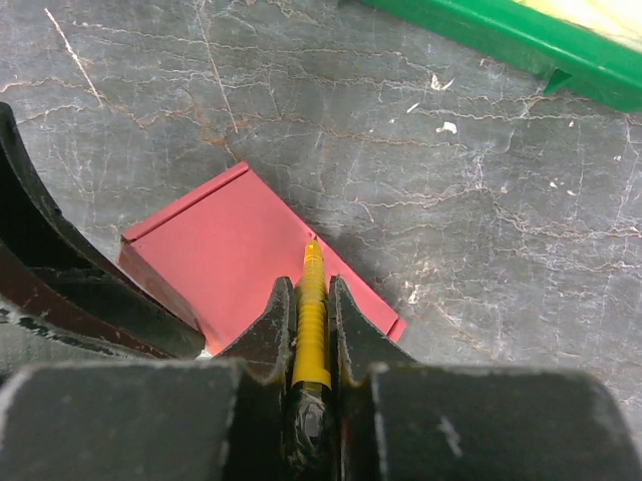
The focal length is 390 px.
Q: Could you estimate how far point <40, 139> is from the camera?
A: Approx. 25.1 centimetres.
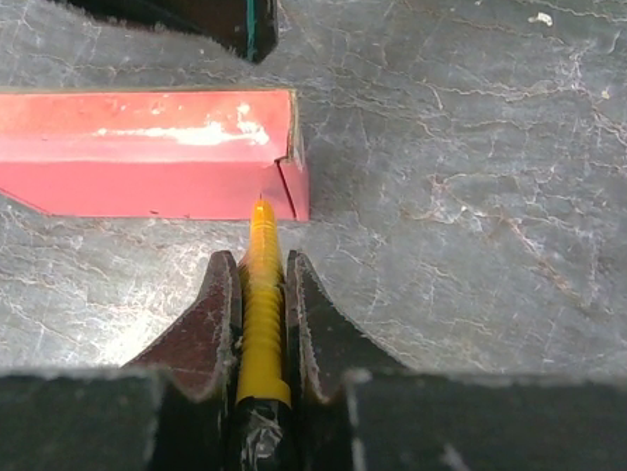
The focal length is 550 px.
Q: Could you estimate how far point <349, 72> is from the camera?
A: Approx. 26.4 centimetres.
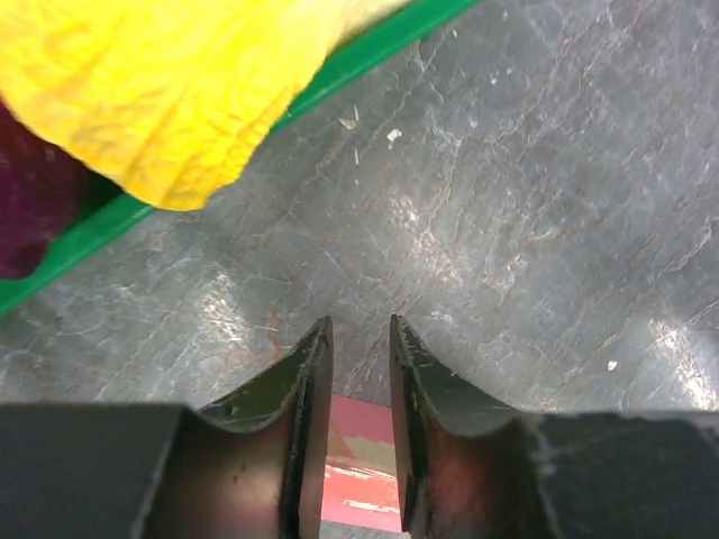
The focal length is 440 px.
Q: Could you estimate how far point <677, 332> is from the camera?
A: Approx. 29.0 centimetres.
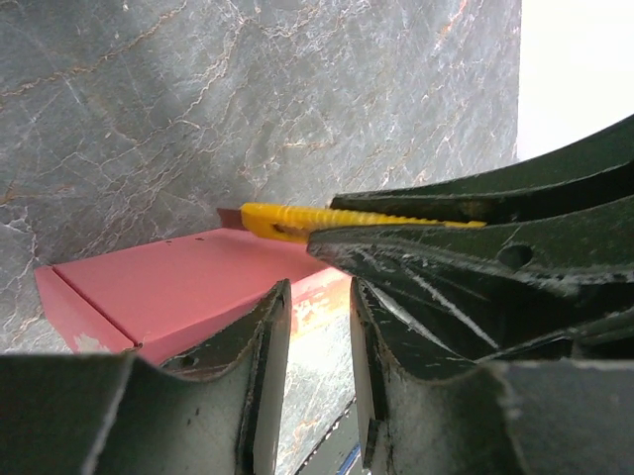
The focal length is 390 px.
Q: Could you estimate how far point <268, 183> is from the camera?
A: Approx. 24.1 centimetres.
